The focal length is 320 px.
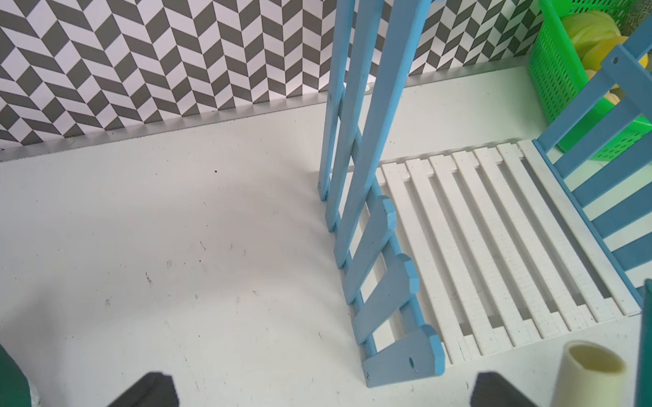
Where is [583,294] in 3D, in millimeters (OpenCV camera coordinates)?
(270, 89, 365)

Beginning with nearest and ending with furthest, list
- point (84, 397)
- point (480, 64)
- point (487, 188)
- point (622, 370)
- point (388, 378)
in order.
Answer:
point (622, 370), point (388, 378), point (84, 397), point (487, 188), point (480, 64)

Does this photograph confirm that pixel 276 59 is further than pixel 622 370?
Yes

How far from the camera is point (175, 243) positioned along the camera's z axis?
1.126 feet

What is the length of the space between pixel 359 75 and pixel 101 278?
0.321 metres

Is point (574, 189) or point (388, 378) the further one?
point (574, 189)

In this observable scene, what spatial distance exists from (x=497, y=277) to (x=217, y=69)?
0.404 metres

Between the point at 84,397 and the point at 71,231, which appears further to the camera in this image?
the point at 71,231

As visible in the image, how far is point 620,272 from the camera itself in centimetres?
37.7

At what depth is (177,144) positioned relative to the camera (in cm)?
41.1

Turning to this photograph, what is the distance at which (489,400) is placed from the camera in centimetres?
8.6

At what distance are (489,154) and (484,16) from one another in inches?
7.78

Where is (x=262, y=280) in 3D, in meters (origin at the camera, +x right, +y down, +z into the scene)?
(-0.069, 0.076, 0.335)

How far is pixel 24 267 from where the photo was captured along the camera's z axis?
315 mm

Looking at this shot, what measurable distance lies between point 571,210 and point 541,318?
14.1 cm

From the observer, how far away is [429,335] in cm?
16.6

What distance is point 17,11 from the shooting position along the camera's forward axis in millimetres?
280

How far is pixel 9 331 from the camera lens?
0.935ft

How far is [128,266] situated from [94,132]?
0.205 meters

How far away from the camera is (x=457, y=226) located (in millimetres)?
391

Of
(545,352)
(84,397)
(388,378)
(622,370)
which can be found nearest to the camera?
(622,370)

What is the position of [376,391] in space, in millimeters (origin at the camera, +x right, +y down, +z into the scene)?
(44, 161, 300)

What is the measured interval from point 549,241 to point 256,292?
13.34 inches
